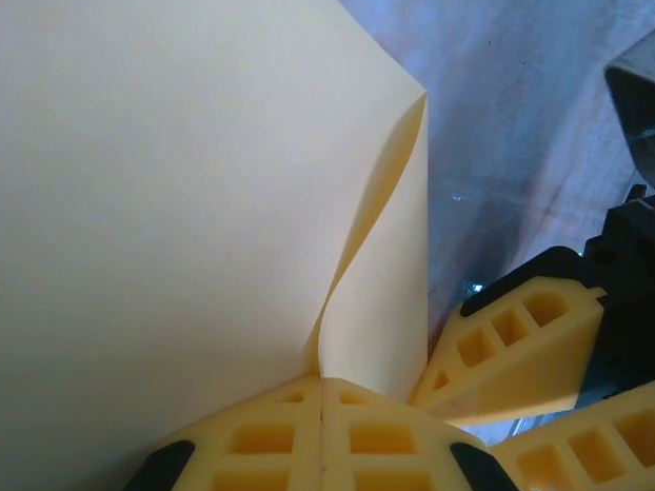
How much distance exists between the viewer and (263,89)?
0.062 meters

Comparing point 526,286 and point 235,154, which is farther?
point 526,286

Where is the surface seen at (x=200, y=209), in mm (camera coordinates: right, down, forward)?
(-18, -5, 60)

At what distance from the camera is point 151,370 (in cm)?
6.1

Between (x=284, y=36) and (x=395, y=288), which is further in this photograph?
(x=395, y=288)

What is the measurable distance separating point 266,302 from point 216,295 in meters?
0.012

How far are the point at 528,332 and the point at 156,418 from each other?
0.092 metres

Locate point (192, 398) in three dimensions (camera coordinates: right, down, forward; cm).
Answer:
(-2.3, 2.6, 6.8)

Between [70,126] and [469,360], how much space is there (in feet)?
0.367

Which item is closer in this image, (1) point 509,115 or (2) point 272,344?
(2) point 272,344

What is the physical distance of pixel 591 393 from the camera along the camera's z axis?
0.120 m

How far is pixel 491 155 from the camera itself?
0.132 m

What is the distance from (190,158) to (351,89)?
35 millimetres

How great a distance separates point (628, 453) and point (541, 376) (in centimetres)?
2.7

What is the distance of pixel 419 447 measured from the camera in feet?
0.212

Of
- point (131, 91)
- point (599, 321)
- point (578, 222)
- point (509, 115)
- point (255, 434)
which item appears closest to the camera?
point (131, 91)

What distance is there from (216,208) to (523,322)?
0.291 ft

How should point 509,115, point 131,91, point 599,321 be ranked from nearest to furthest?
point 131,91 < point 599,321 < point 509,115

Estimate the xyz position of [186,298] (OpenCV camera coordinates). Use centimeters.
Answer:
(-2.1, 0.8, 6.2)

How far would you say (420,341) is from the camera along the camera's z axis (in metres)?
0.120

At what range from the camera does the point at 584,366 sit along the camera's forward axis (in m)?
0.111

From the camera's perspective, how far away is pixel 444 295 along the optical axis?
0.135 metres

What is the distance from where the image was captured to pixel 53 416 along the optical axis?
0.052 m
